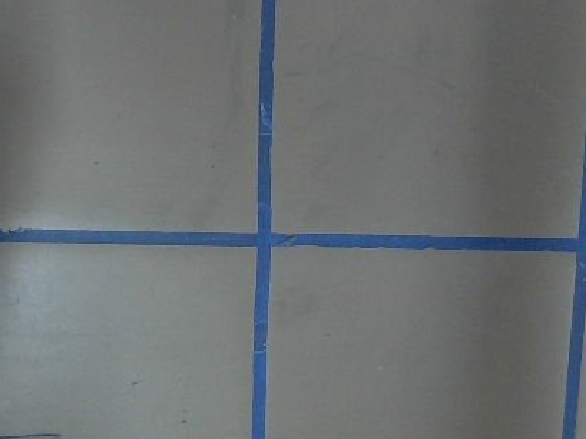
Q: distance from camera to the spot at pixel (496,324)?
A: 20.2 inches.
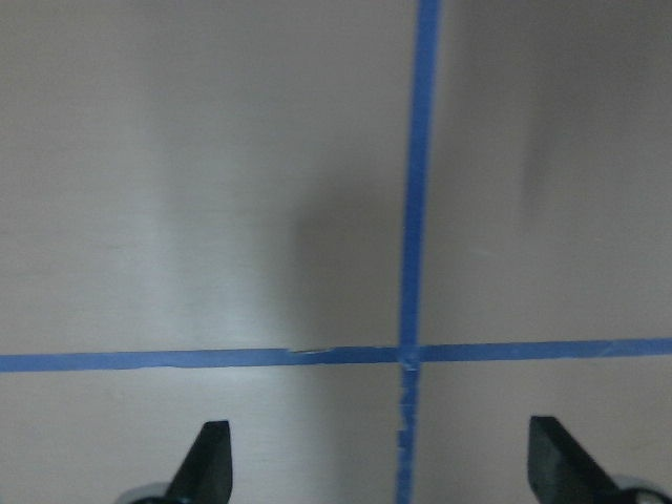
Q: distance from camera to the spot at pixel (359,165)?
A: 8.9 inches.
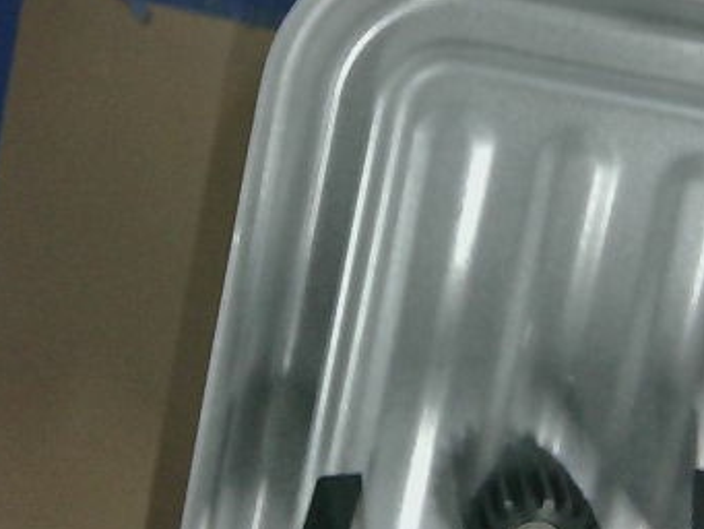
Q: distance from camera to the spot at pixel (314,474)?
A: 6.4 inches.
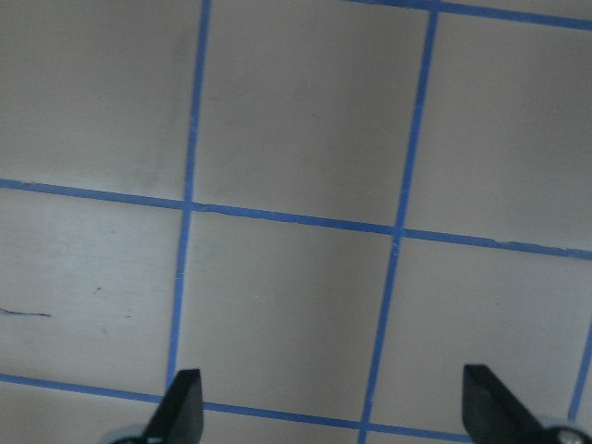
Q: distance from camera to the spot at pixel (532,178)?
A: 18.4 inches.
